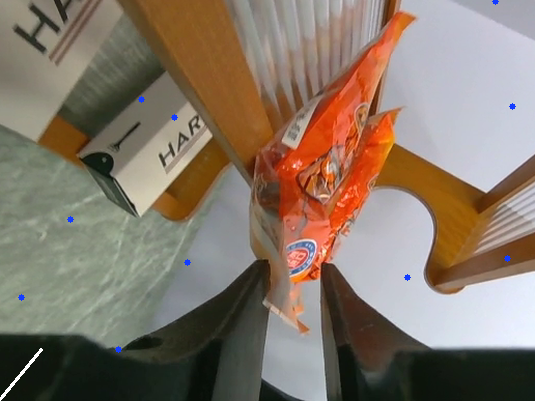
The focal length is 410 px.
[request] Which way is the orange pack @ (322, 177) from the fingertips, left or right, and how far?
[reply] right: 0.4 inches
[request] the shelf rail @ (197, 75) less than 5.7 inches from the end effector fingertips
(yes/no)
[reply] yes
